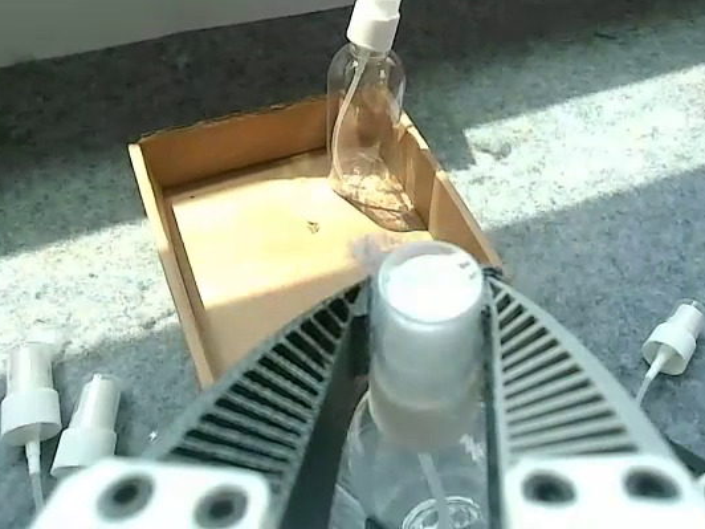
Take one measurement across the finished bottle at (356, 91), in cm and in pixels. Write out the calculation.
Real span: about 4.1 cm
Opposite edges: (328, 93), (405, 90)
Apparent span = sqrt((405 - 328)^2 + (93 - 90)^2) = 77 px
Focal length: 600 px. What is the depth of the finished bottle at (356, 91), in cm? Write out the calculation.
Distance = focal length * real span / apparent span = 600 * 4.1 / 77 = 31.9 cm
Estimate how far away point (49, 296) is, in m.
0.305
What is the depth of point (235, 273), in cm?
32.4
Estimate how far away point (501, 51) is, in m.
0.474
